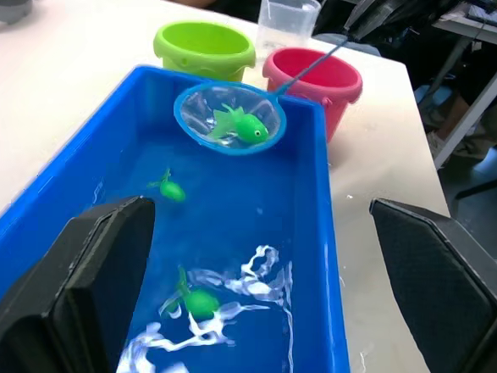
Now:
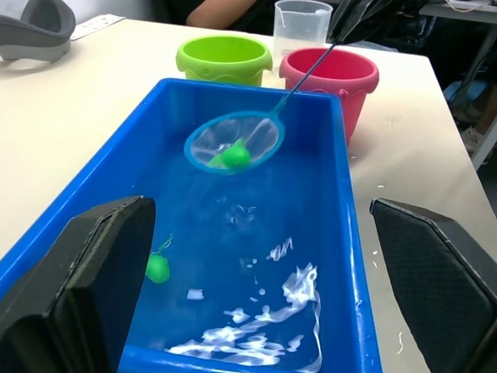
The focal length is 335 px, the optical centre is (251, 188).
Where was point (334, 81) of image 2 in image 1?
[318, 88]
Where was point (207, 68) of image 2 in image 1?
[186, 58]
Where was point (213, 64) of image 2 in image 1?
[195, 56]
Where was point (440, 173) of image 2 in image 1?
[409, 187]
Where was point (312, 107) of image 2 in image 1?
[295, 113]
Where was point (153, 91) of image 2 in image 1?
[127, 79]
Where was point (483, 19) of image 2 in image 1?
[457, 31]
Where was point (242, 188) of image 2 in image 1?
[217, 191]
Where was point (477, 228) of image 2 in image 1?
hidden
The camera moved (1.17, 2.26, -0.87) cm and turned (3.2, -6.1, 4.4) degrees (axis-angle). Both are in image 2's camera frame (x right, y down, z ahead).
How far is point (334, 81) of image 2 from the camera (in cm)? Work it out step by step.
Same point in image 1: (318, 88)
Lens distortion: small
With the camera's turn undone = (318, 88) rotated by (-3.2, 6.1, -4.4) degrees = (347, 100)
Parallax in y = 100 - 81 = 19 px
Pixels from centre = 100 - 188 = -88 px
Depth = (focal length * move down - pixels from centre * move ahead) / parallax = (335 * 2.26 - (-88) * (-0.87)) / 19 = (757.1 - 76.56) / 19 = 680.54 / 19 = 35.8 cm
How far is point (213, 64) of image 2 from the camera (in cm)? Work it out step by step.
Same point in image 1: (195, 56)
Lens distortion: small
With the camera's turn undone = (195, 56) rotated by (-3.2, 6.1, -4.4) degrees = (223, 82)
Parallax in y = 82 - 64 = 18 px
Pixels from centre = 82 - 188 = -106 px
Depth = (focal length * move down - pixels from centre * move ahead) / parallax = (335 * 2.26 - (-106) * (-0.87)) / 18 = (757.1 - 92.22) / 18 = 664.88 / 18 = 36.9 cm
